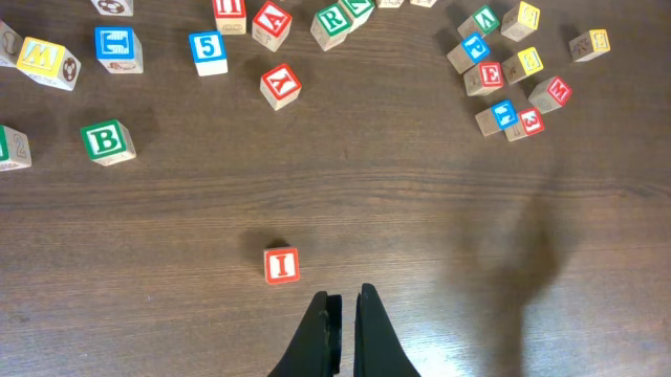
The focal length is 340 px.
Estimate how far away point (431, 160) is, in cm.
40.9
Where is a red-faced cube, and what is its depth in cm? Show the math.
Pixel: (280, 258)
Opposite edges: (280, 249), (283, 282)
Apparent size = sqrt((283 - 280)**2 + (282 - 249)**2) = 33 px
Physical size ~ 3.2 cm
Distance = focal length * physical size / apparent size = 340 * 3.2 / 33 = 33.0 cm
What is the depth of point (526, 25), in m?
0.428
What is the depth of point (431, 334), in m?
0.386
